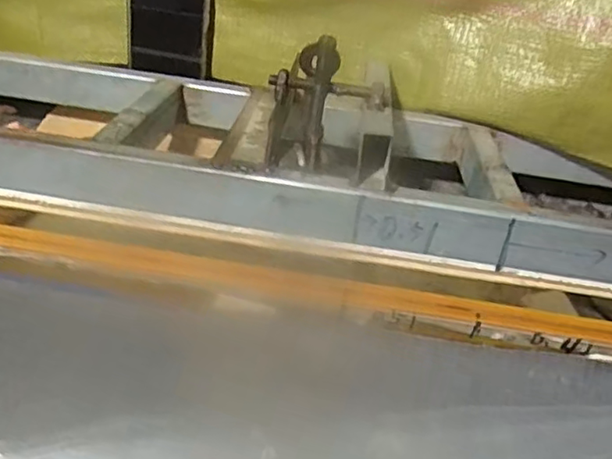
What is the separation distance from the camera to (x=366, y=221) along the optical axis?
40.4 centimetres

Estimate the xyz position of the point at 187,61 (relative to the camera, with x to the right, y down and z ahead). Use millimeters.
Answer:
(-130, -185, 662)

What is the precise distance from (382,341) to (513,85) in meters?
0.25

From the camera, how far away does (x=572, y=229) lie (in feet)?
1.29

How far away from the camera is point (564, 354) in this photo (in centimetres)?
46.5

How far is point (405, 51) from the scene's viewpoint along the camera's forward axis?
0.56 m

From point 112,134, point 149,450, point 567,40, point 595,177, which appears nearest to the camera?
point 149,450

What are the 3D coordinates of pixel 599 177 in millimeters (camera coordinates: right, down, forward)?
(279, -49, 573)

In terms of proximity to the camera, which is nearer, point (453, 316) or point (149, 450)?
point (149, 450)

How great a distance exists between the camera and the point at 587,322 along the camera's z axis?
1.488 feet

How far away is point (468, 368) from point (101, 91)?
41.4 cm

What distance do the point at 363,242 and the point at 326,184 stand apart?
4.7 centimetres

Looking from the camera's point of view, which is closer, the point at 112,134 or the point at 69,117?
the point at 112,134

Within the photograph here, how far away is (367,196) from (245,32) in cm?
28.1

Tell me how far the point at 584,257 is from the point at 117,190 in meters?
0.32

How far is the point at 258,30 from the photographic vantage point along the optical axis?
591mm

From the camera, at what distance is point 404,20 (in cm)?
54.5

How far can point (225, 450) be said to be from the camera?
39.1 cm

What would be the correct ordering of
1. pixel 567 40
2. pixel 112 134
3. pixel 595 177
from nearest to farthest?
pixel 112 134
pixel 567 40
pixel 595 177

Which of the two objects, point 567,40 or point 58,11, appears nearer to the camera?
point 567,40

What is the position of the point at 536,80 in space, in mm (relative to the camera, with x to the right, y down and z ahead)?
(196, -126, 511)

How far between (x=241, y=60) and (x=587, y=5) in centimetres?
31.7

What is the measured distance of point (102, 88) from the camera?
0.57m
